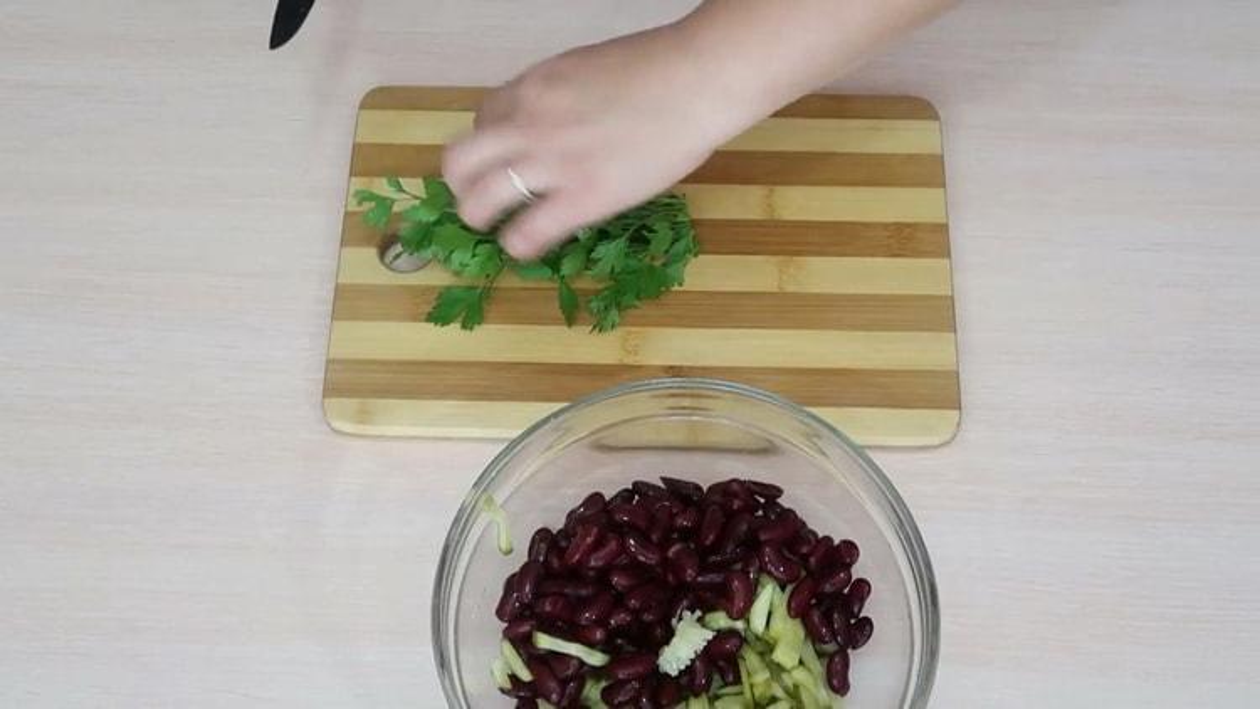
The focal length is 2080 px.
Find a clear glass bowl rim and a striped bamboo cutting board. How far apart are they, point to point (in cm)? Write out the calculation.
Clear glass bowl rim: at (703, 387), depth ≈ 94.8 cm
Striped bamboo cutting board: at (738, 315), depth ≈ 101.5 cm
Gap across the image ≈ 3.9 cm
Depth gap = 101.5 - 94.8 = 6.7 cm
Total distance = √(gap across the image² + depth gap²) = √(3.9² + 6.7²) = 7.8 cm
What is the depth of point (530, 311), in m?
1.019
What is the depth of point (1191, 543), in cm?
96.1
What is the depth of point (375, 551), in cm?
96.4
